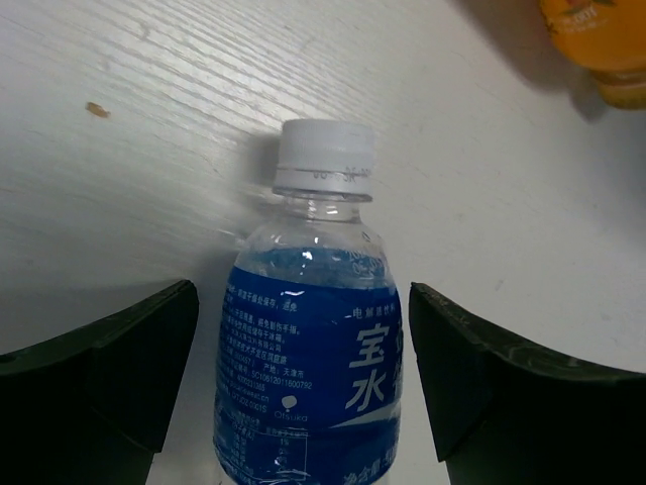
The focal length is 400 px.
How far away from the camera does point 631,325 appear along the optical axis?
0.27 m

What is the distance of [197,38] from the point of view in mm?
131

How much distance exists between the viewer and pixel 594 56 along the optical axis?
16.7cm

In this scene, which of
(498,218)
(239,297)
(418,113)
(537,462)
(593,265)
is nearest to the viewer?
(537,462)

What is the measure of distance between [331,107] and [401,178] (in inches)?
1.72

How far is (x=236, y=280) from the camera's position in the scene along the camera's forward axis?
0.11 metres

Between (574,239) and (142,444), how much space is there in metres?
0.23

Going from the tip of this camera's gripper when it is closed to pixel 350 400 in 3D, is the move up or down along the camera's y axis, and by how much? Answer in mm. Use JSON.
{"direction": "down", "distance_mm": 25}

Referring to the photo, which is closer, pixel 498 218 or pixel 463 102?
pixel 463 102

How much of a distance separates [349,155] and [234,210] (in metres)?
0.06

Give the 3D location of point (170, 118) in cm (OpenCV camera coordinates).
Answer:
(-4.9, -4.3, 13.3)

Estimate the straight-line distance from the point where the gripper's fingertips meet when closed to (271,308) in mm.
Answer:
45

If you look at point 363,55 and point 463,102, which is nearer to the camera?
point 363,55

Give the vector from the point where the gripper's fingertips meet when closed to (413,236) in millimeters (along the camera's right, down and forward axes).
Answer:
(50, -21, 32)

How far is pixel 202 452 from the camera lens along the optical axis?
0.17 meters

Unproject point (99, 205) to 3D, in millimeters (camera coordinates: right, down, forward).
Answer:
(-72, -14, 132)

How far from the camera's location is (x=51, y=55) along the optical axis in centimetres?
11.8

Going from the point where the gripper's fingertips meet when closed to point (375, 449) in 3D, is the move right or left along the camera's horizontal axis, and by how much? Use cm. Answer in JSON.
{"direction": "right", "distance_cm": 2.3}

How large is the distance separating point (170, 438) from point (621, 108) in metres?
0.27

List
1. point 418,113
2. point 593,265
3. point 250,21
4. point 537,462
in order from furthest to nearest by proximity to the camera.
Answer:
point 593,265 → point 418,113 → point 250,21 → point 537,462

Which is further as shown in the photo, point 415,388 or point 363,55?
point 415,388

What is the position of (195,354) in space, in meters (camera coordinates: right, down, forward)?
(-0.047, 0.043, 0.156)

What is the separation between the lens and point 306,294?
0.10 m

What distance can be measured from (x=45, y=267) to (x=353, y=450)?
0.11 metres

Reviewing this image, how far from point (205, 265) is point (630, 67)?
0.640 ft

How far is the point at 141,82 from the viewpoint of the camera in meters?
0.13

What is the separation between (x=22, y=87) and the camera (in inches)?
4.61
